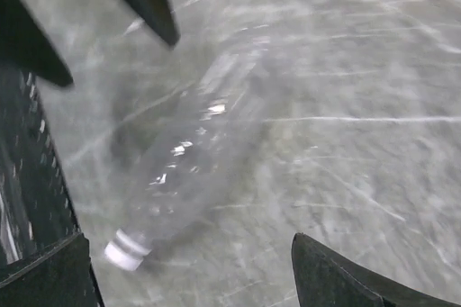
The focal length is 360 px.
If we moved the white cap at (118, 257) instead of the camera, which way sideways would it need to go to be horizontally centred in the photo?
Answer:
Right
Which horizontal direction in the frame should the gripper slide to get away from the bottle at (182, 175)?
Answer:
Right
On screen, must the bottle at (182, 175) move down or up to reach the white cap at (118, 257)?
Answer:
Down
